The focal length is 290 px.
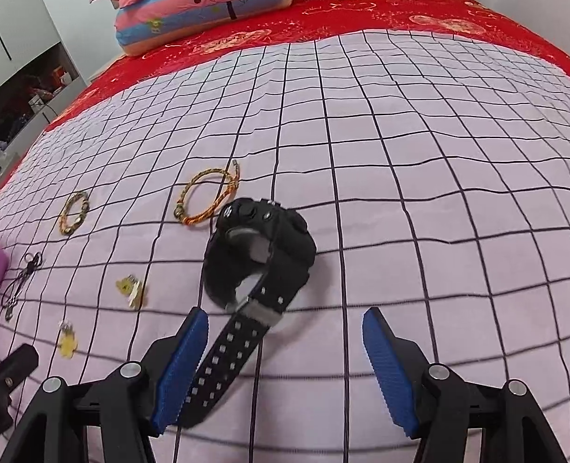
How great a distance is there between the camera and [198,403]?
0.124m

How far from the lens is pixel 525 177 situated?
6.93 inches

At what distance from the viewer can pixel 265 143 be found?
0.867 feet

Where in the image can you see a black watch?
(260, 251)

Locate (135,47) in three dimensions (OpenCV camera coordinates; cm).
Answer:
(-54.8, -69.0, 79.6)

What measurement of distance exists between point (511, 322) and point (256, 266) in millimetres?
162

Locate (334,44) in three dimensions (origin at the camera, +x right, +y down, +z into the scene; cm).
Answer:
(8.6, -33.3, 42.9)

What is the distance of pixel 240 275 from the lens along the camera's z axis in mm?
175

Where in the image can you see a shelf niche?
[21,95]

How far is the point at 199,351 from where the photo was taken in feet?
0.323

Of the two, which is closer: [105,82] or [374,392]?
[374,392]

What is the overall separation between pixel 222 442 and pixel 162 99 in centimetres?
47.5

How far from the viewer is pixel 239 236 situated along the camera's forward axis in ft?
0.516

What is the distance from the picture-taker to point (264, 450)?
0.112m

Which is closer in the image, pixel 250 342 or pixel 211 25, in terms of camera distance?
pixel 250 342

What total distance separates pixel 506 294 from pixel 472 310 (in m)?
0.028

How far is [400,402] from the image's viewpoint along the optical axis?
0.068m

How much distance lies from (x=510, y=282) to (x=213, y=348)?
0.175 meters

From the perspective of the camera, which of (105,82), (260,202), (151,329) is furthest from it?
(105,82)
